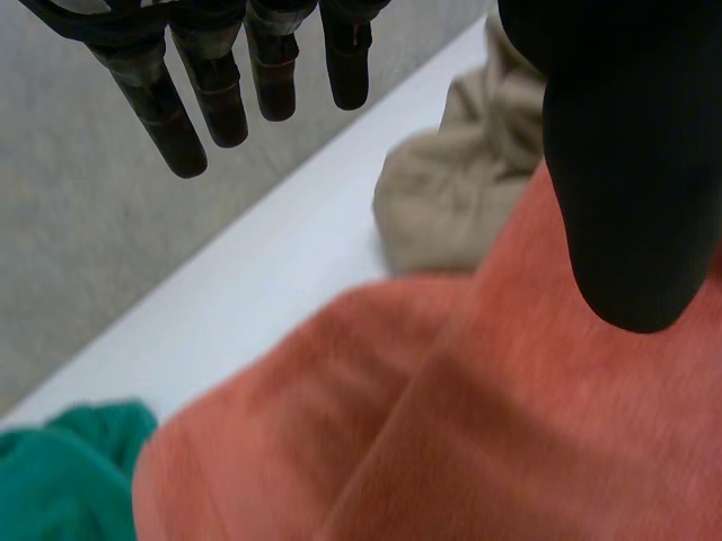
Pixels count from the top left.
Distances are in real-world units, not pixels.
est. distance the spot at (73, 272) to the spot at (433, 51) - 26.4 in
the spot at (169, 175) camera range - 23.6 in
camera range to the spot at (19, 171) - 19.9 in
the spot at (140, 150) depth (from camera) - 22.4 in
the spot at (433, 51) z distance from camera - 30.7 in
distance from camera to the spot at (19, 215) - 20.4 in
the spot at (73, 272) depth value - 22.4 in
